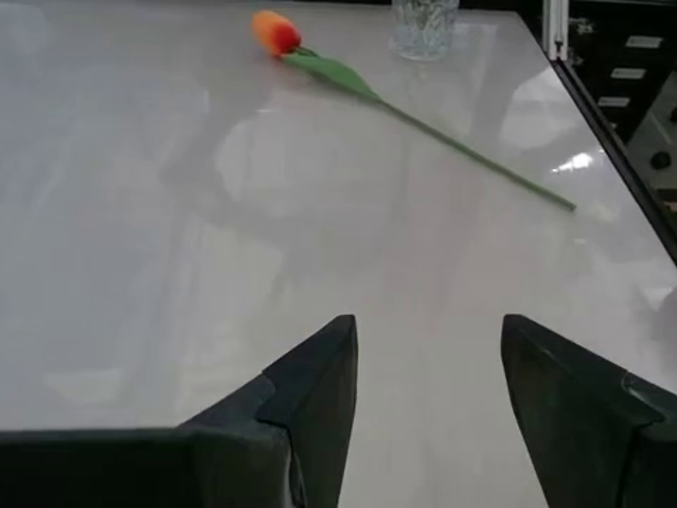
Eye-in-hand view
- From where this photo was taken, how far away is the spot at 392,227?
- around 30.4 centimeters
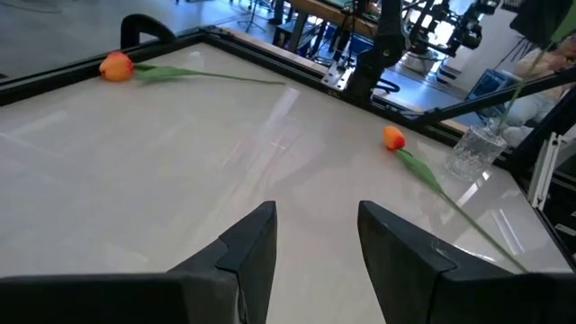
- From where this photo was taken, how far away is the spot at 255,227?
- around 8.2 centimeters
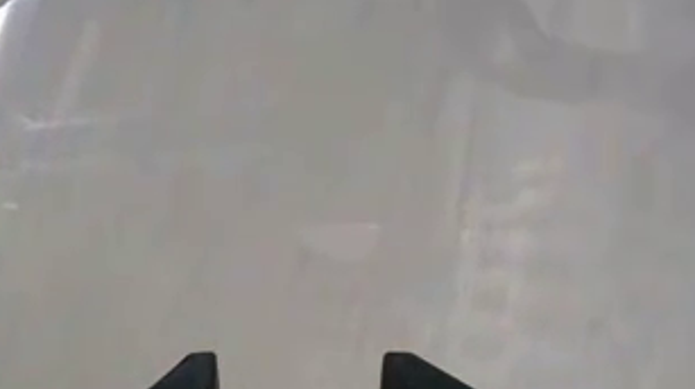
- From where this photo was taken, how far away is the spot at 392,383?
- around 9.9 centimeters
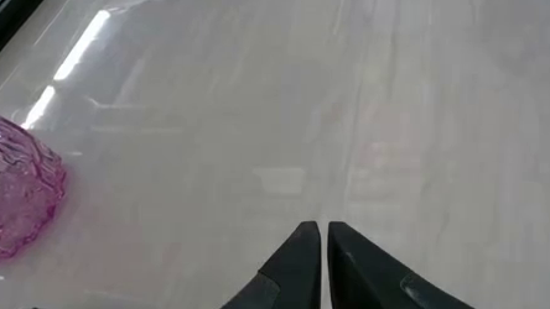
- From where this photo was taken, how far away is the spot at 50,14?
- around 33.4 centimeters
